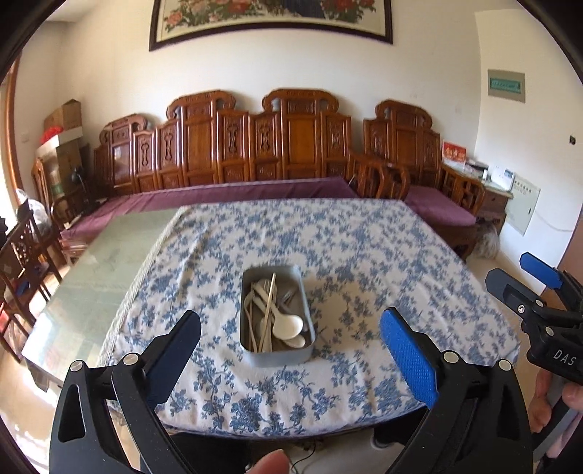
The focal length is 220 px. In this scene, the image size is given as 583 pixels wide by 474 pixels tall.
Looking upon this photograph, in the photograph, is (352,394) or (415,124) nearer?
(352,394)

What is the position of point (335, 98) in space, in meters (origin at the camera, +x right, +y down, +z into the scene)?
(0.302, -1.017, 1.256)

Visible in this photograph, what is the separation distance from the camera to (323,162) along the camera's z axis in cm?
143.0

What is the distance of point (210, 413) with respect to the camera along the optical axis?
260 millimetres

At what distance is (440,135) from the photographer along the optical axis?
1.392 m

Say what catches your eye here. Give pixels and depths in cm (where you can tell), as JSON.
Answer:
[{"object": "grey metal tin", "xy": [276, 314], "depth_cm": 41.2}, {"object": "carved wooden sofa", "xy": [255, 146], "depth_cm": 136.6}, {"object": "desk", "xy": [91, 262]}, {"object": "blue-flowered cloth", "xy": [364, 255], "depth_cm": 60.1}]

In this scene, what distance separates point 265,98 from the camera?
1237 millimetres

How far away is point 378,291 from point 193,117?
153.0 cm

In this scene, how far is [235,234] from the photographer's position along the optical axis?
68.1 centimetres

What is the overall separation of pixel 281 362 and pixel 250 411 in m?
0.098

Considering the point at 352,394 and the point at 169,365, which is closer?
the point at 169,365

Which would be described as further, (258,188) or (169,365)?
(258,188)

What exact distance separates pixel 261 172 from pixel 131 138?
108.7 centimetres

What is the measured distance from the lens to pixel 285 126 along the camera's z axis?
4.365ft

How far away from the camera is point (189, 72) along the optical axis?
1.093 meters

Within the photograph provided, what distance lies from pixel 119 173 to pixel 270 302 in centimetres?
175.7

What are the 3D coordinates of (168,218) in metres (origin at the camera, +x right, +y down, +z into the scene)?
(-0.479, -0.115, 0.779)

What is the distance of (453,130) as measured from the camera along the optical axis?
1356mm
